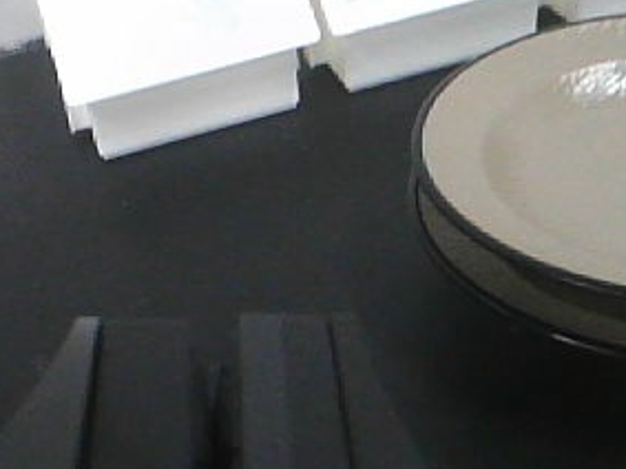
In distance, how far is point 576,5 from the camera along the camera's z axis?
0.710 meters

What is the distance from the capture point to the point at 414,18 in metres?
0.661

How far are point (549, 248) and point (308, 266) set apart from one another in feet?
0.494

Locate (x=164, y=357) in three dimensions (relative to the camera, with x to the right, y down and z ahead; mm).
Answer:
(-16, 13, 115)

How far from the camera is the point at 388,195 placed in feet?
1.958

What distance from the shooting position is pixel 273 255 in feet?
1.854

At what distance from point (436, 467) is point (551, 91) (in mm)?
201

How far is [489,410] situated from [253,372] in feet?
1.212

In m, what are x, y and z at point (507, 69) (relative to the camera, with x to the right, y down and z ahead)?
(0.097, -0.082, 0.549)

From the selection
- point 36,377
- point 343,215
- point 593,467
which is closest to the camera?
point 593,467

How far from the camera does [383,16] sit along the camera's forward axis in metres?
0.645

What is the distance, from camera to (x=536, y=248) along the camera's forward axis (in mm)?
438

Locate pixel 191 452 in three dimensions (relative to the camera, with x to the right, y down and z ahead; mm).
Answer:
(-11, 20, 102)

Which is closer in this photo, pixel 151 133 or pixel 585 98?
pixel 585 98

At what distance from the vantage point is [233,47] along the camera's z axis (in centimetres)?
62.6

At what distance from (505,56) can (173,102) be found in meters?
0.202

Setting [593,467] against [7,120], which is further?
[7,120]

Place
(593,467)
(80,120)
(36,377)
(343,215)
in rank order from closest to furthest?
(593,467)
(36,377)
(343,215)
(80,120)

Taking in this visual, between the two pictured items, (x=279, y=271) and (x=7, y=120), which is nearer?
(x=279, y=271)

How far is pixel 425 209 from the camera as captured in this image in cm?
49.7

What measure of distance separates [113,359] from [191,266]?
45.3cm

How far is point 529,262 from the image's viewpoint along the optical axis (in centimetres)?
42.9

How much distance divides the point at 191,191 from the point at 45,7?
5.39 inches
